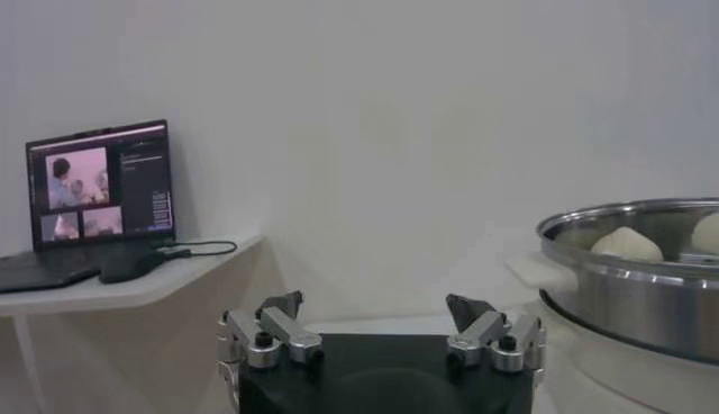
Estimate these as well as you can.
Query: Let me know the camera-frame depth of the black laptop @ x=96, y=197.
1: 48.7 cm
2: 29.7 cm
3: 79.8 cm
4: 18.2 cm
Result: 3
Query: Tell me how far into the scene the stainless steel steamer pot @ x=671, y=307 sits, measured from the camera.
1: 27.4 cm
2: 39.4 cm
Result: 1
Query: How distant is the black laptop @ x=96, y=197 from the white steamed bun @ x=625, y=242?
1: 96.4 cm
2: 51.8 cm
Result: 1
